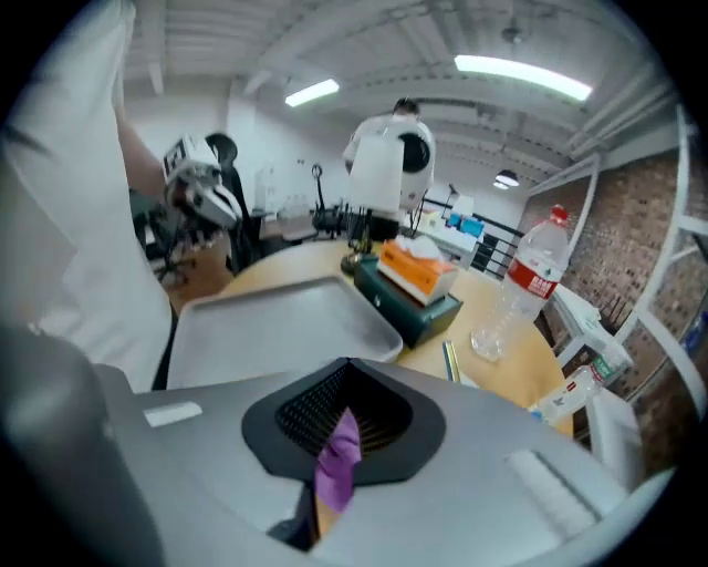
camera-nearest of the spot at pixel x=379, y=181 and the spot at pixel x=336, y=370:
the spot at pixel x=336, y=370
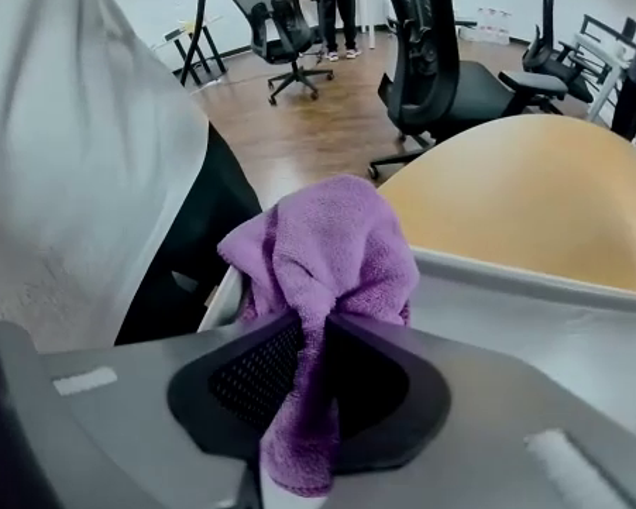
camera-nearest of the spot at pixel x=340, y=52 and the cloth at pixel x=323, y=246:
the cloth at pixel x=323, y=246
